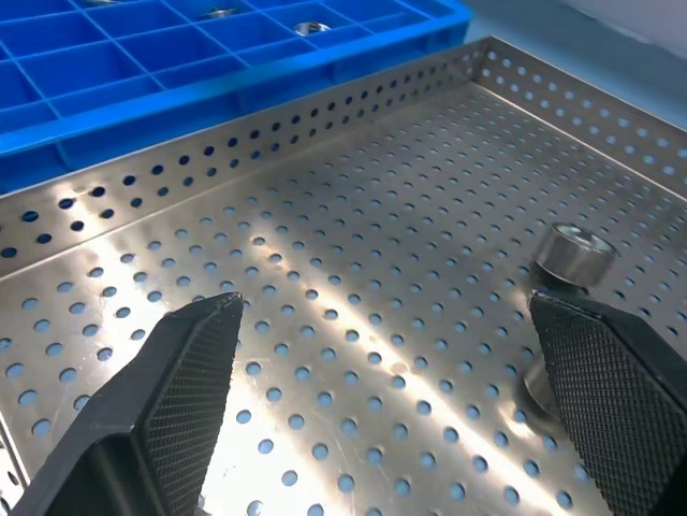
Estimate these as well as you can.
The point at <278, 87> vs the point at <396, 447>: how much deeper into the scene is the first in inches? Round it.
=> 3
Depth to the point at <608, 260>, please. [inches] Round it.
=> 9
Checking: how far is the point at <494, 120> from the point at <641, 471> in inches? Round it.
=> 14
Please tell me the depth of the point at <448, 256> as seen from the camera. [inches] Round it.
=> 10
